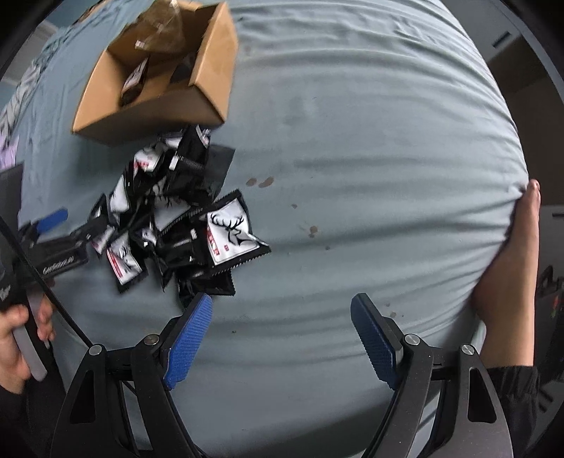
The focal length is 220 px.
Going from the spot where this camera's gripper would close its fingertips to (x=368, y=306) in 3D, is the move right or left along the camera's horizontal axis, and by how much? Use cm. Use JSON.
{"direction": "right", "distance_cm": 3.8}

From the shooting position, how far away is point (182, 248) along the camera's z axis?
0.634 feet

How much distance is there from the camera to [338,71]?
179 mm

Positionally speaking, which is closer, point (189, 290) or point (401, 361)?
point (401, 361)

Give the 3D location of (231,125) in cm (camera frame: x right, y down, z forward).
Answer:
(-5.1, -11.3, 19.5)

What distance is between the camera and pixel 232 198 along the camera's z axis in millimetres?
199

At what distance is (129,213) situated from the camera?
0.19 m

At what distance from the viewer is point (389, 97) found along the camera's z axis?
17.8cm

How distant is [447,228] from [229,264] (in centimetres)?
22.5

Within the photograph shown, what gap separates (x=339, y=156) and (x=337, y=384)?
0.25m

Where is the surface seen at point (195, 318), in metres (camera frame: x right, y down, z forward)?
(-0.037, 0.034, 0.085)

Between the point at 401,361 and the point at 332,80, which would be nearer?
the point at 401,361

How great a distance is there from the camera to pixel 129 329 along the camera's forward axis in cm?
22.0

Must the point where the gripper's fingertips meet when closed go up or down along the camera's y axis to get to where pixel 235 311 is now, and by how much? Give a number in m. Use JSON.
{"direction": "down", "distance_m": 0.036}

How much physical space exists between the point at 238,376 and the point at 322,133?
10.82 inches

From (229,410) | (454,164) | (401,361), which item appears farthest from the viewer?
(229,410)

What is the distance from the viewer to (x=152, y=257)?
7.85 inches

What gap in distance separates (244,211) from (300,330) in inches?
5.03

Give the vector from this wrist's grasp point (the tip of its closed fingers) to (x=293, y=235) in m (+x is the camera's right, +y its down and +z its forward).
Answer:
(0.009, -0.039, 0.069)

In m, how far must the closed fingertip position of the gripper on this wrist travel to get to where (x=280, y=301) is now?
0.08

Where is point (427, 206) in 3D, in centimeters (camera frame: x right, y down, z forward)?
(14.7, -3.3, 18.4)

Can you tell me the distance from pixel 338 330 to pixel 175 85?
0.33m

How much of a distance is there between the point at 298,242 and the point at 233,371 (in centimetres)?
16.5

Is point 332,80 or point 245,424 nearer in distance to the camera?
point 332,80

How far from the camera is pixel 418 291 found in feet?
0.64

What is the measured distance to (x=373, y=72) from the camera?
0.18m

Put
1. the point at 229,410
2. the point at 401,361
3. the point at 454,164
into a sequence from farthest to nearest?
the point at 229,410, the point at 454,164, the point at 401,361
